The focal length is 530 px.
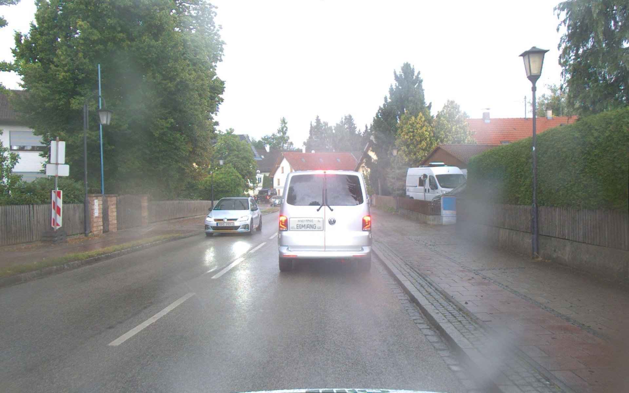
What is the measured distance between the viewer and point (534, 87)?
10865 millimetres

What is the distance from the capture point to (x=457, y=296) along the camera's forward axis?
739 cm

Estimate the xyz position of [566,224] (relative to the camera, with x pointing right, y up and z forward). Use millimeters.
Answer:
(4654, -566, 9987)

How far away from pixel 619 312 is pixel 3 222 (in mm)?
13675

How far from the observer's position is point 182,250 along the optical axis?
590 inches

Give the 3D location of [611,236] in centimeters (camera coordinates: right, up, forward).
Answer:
(463, -66, 839)

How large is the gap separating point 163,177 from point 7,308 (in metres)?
23.0

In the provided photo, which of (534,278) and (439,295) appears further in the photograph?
(534,278)

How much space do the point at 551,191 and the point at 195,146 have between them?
24.4 m

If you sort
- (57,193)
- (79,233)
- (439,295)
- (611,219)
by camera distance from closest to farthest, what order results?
1. (439,295)
2. (611,219)
3. (57,193)
4. (79,233)

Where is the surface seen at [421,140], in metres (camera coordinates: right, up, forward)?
(7.37, 3.66, 38.21)

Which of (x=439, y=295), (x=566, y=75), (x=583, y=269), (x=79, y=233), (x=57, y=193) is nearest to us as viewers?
(x=439, y=295)

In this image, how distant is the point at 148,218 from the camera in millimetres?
25188

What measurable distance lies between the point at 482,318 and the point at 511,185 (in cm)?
753

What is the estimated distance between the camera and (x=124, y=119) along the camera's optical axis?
22.6 m

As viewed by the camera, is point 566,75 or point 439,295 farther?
point 566,75

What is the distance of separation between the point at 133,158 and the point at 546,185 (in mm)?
18292

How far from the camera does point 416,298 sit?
7.66 meters

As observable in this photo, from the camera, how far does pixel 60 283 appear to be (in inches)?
362

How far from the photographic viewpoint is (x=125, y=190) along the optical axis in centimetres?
2401

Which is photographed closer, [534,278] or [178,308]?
[178,308]

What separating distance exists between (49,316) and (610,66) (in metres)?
11.5

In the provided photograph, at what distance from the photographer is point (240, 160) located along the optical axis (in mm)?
62802
